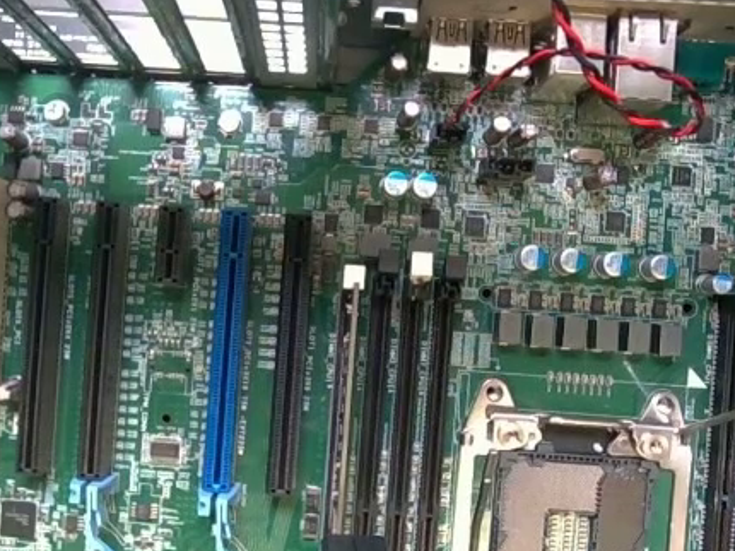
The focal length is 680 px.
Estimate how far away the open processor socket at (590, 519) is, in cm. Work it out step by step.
Real size: about 7.7 cm
Edge pixels: (453, 509), (687, 526)
Size in the image = sqrt((687 - 453)^2 + (526 - 509)^2) = 235 px
Distance = focal length * real size / size in the image = 680 * 7.7 / 235 = 22.3 cm
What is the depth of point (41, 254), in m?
0.215
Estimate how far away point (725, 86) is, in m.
0.218
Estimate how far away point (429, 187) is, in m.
0.215
